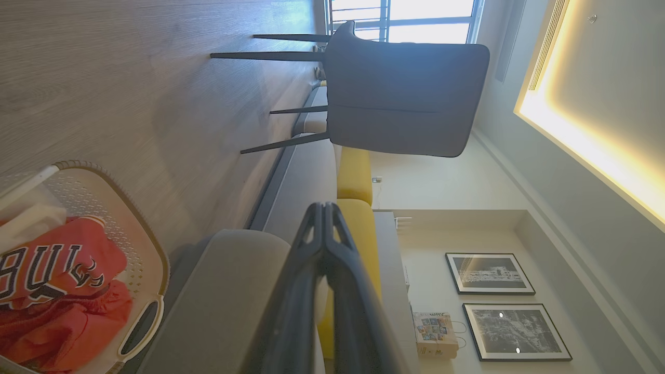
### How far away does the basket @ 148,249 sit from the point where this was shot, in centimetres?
44.5cm.

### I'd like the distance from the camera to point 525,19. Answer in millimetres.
2877mm.

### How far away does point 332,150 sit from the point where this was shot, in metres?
1.734m.

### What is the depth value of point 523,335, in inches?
70.7in.

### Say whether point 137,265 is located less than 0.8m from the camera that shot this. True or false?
True.

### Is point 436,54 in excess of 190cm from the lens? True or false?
False.

